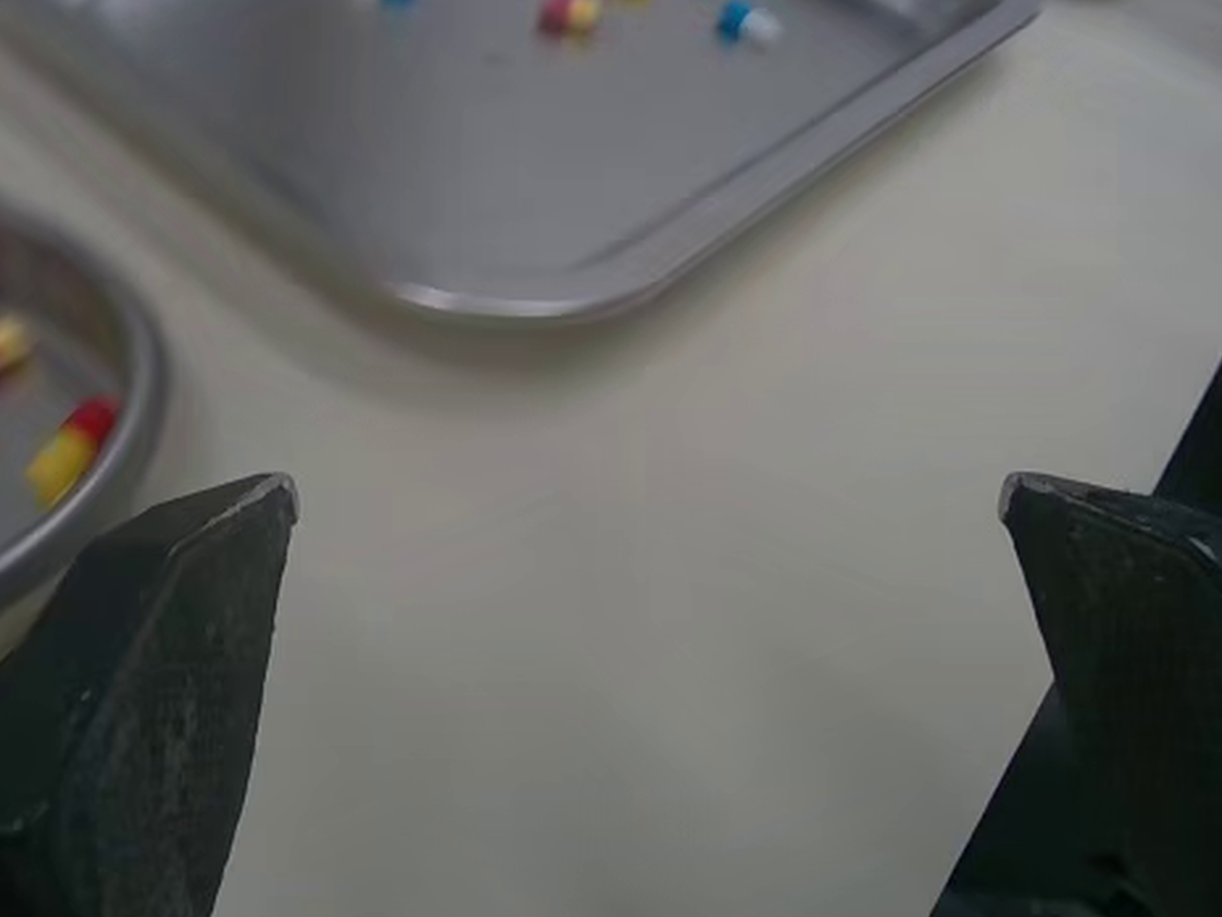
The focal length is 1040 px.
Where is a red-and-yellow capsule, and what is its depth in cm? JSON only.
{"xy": [61, 462], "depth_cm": 15.8}
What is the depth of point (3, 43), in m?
0.241
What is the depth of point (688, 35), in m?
0.326
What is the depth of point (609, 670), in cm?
16.4
